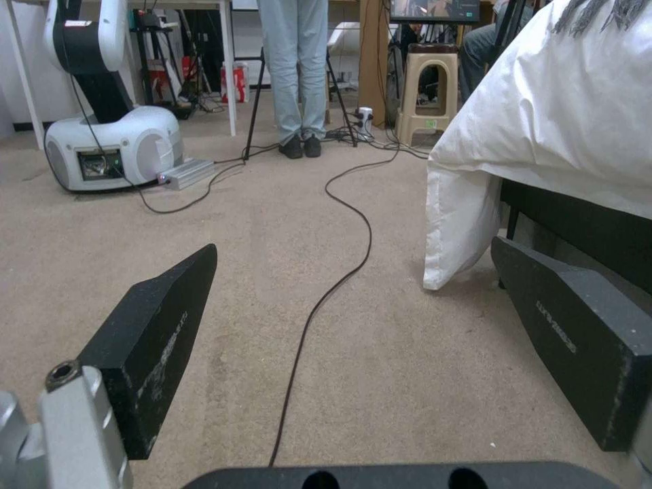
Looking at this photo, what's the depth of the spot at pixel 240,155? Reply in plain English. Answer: Maybe 193.1 cm.
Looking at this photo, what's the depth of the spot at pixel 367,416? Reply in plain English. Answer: Maybe 61.0 cm.
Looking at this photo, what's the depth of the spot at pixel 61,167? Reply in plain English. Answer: Maybe 143.1 cm.
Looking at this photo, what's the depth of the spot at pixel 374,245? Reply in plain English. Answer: Maybe 110.6 cm.
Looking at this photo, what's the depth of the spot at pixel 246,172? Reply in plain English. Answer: Maybe 169.2 cm.
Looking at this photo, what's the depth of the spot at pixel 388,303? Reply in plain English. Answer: Maybe 86.2 cm.
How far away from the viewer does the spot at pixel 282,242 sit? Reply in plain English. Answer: I'd say 112.9 cm.
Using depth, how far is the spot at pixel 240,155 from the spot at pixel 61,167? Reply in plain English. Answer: Approximately 83.6 cm.
